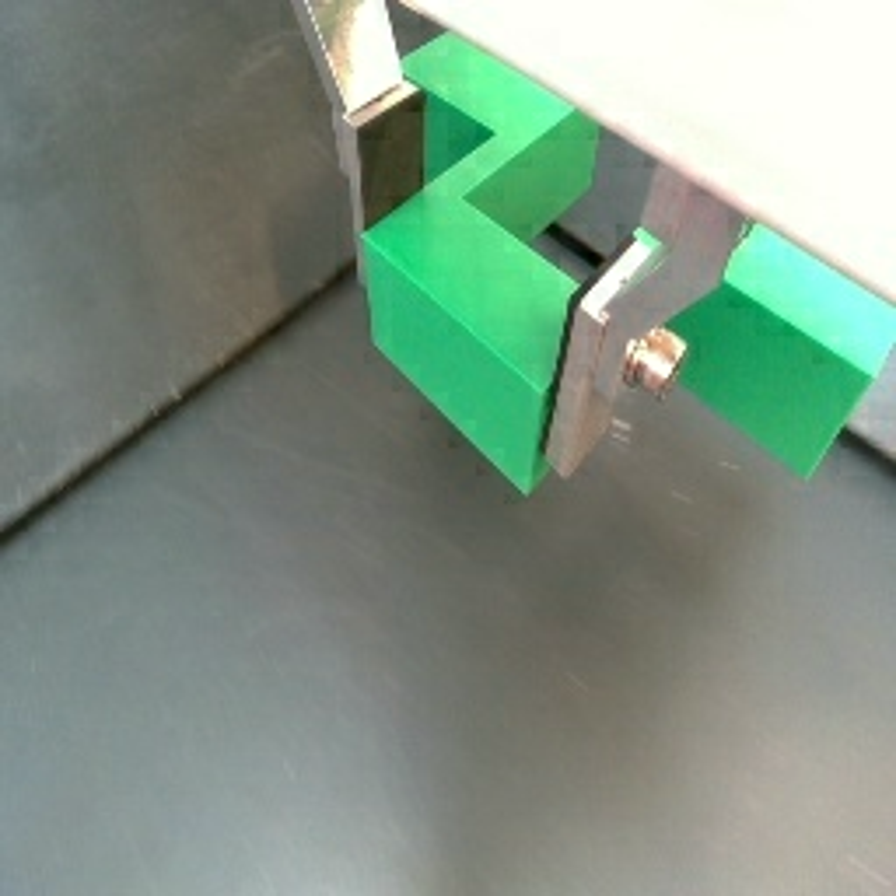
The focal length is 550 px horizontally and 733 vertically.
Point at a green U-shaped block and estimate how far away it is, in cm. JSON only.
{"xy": [463, 302], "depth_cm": 14.4}
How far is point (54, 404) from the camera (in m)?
0.20
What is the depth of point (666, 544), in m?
0.20
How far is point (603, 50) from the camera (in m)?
0.07
